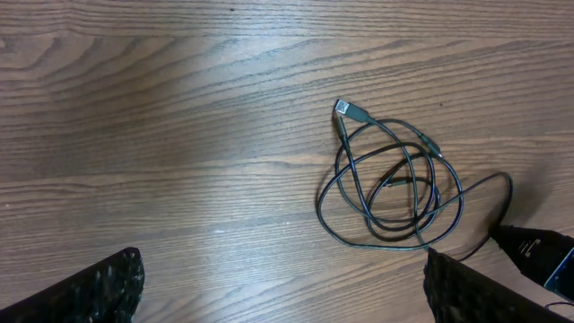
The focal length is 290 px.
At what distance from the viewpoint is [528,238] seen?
1.241 feet

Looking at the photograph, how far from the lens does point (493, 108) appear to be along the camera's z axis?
1.211ft

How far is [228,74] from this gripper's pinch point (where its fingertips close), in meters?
0.228

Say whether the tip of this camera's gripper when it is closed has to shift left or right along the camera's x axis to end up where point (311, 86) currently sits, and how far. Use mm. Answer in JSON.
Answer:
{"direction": "right", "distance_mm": 26}

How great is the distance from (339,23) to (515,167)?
32.9 centimetres

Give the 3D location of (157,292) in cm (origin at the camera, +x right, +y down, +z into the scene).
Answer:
(-15.0, 14.9, 33.2)

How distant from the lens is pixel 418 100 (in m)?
0.340

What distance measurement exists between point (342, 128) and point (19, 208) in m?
0.327

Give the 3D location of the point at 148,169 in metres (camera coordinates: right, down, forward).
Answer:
(-0.139, 0.007, 0.290)

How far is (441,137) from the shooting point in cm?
36.3

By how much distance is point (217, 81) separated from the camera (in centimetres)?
28.1

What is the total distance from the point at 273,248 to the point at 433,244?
0.236 meters

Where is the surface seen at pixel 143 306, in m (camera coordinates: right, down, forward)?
(-0.167, 0.166, 0.333)

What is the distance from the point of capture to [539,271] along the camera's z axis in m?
0.338

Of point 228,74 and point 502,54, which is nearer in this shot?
point 228,74

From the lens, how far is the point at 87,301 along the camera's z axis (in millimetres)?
69

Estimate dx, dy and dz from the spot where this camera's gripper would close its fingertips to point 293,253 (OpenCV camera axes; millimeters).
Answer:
(8, 80, 266)

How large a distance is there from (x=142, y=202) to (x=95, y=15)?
0.570 feet

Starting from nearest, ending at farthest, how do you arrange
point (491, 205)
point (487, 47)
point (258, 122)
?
point (258, 122) → point (487, 47) → point (491, 205)

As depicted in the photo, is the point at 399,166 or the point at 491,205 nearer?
the point at 399,166

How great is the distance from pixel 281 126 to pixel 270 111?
20 mm

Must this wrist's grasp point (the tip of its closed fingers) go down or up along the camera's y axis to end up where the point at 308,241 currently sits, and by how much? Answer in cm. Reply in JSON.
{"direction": "down", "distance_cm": 6.5}

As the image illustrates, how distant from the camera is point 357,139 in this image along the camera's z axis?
0.336 metres

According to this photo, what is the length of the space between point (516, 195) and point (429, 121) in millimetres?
207

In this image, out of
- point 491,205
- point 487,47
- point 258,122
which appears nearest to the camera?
point 258,122

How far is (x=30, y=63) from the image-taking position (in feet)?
0.793

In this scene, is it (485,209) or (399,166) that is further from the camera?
(485,209)
